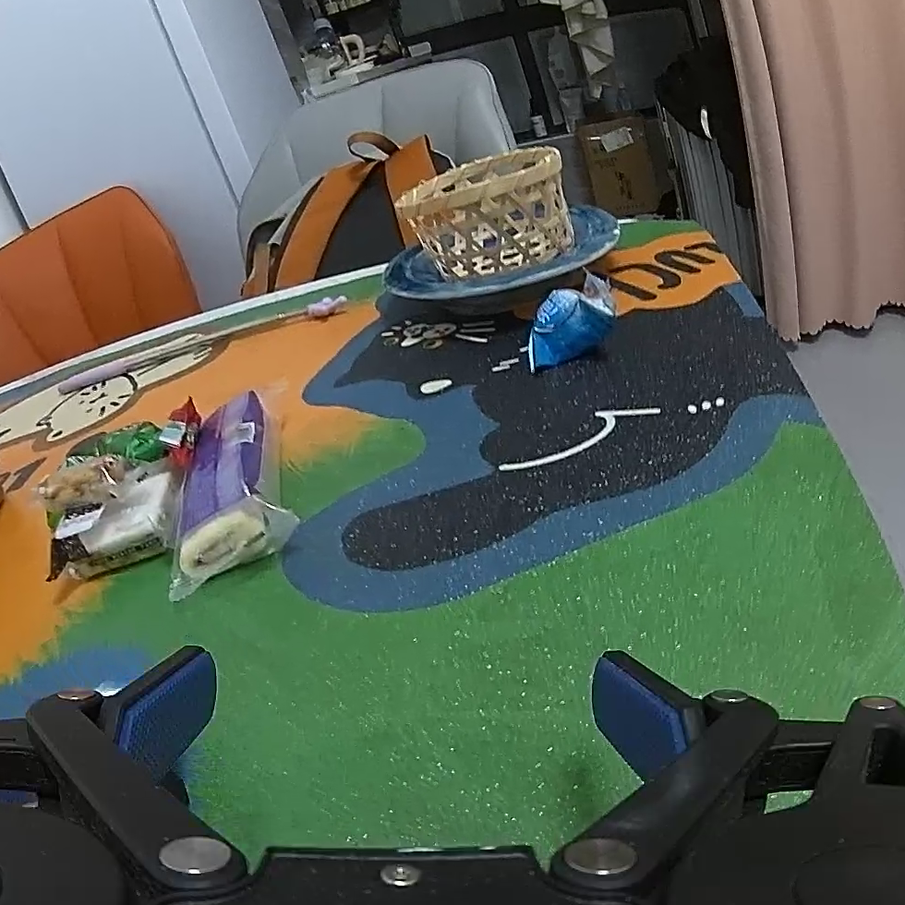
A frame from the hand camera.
Of the fridge located at <126, 58> and the woven basket located at <490, 217>, the camera is closer to the woven basket.
Measured point to point, the woven basket located at <490, 217> and the blue packet located at <573, 321> are 10 centimetres apart.
The span of the blue packet located at <573, 321> from edge to edge is 4 centimetres.
From the camera's viewpoint, the closer of the blue packet located at <573, 321> and the blue plate located at <598, 225> is the blue packet.
From the blue plate located at <598, 225> to the fridge located at <126, 58> it is 107 centimetres.
